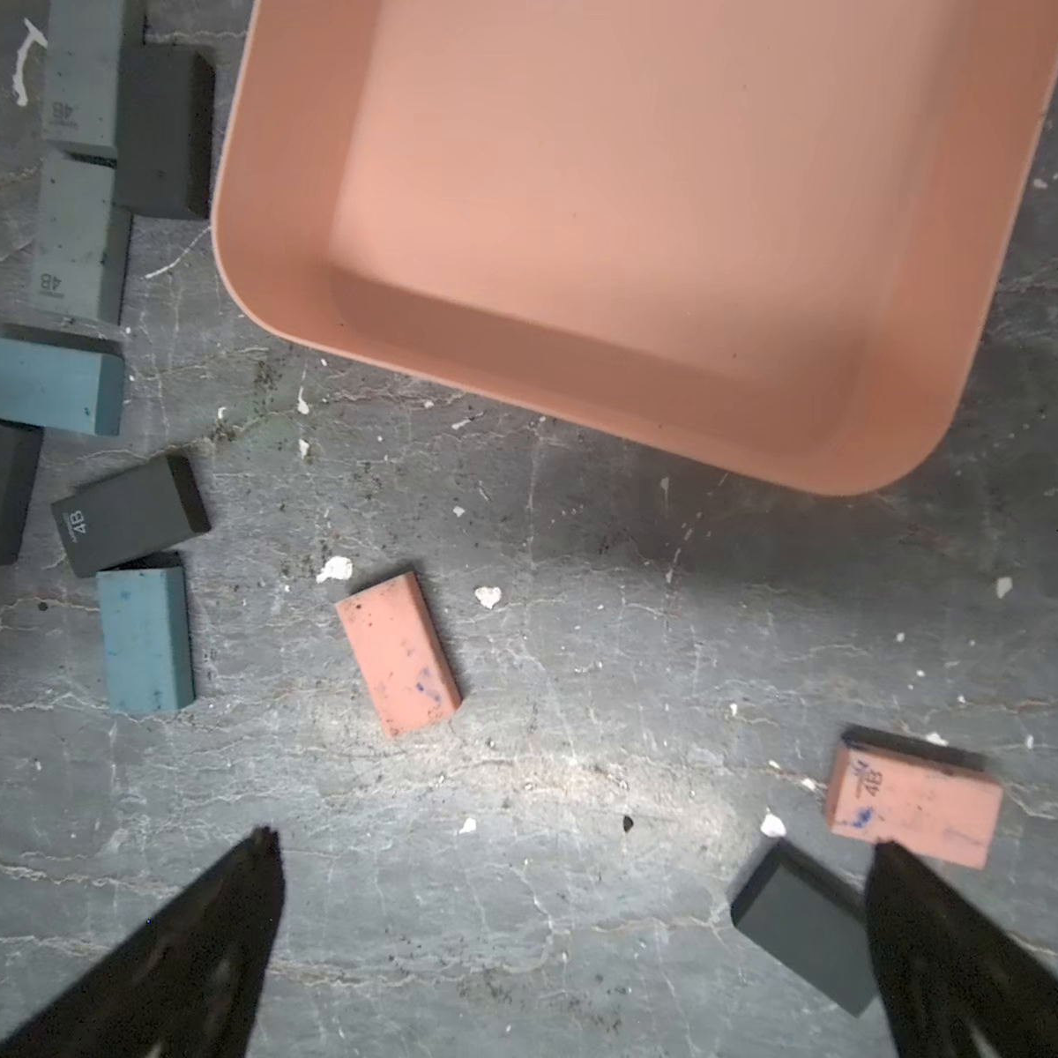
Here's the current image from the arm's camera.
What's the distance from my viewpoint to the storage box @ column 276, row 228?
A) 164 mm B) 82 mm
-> A
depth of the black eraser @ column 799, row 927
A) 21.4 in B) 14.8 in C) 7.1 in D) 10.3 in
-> C
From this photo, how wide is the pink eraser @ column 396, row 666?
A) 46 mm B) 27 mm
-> B
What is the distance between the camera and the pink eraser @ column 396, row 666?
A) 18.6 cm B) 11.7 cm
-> A
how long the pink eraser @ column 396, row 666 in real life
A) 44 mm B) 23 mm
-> A
